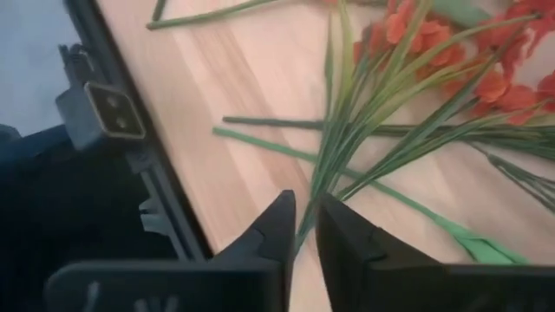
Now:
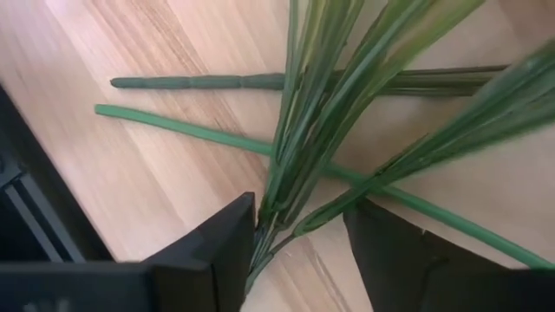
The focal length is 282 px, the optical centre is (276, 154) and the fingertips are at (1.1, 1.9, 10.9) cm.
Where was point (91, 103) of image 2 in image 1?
[208, 128]
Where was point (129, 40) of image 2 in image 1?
[235, 99]
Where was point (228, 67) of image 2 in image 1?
[284, 116]
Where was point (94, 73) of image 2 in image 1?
[212, 113]
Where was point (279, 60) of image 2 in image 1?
[309, 115]
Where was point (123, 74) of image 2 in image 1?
[229, 115]
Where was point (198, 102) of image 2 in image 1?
[268, 132]
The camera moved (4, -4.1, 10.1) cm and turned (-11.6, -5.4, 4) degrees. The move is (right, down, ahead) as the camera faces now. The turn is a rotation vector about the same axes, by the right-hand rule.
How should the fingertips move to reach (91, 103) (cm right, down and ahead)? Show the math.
In image 1: (208, 128)
Lens distortion: small
Without the rotation = (208, 128) rotated by (11.6, 5.4, -4) degrees = (230, 74)
Shift in x = 230 - 91 = 139 px
Pixels from centre = 230 - 276 = -46 px
Depth = (focal length × move right - pixels from centre × move ahead) / shift = (282 × 4 - (-46) × 10.1) / 139 = (1128 - (-464.6)) / 139 = 1592.6 / 139 = 11.5 cm
Right of the camera = (x - centre x) × depth / focal length = (91 - 276) × 11.5 / 282 = -7.5 cm
Down from the camera = (y - centre y) × depth / focal length = (103 - 154) × 11.5 / 282 = -2.1 cm
From the fingertips = (right, down, depth) - fingertips = (-7.5, -2.1, 11.5) - (1.1, 1.9, 10.9) = (-8.6, -4.0, 0.6) cm
Between the fingers? no
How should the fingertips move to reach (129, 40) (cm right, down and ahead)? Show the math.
In image 1: (235, 99)
Lens distortion: small
Without the rotation = (235, 99) rotated by (11.6, 5.4, -4) degrees = (254, 40)
Shift in x = 254 - 129 = 125 px
Pixels from centre = 254 - 276 = -22 px
Depth = (focal length × move right - pixels from centre × move ahead) / shift = (282 × 4 - (-22) × 10.1) / 125 = (1128 - (-222.2)) / 125 = 1350.2 / 125 = 10.8 cm
Right of the camera = (x - centre x) × depth / focal length = (129 - 276) × 10.8 / 282 = -5.6 cm
Down from the camera = (y - centre y) × depth / focal length = (40 - 154) × 10.8 / 282 = -4.4 cm
From the fingertips = (right, down, depth) - fingertips = (-5.6, -4.4, 10.8) - (1.1, 1.9, 10.9) = (-6.7, -6.3, -0.1) cm
Between the fingers? no
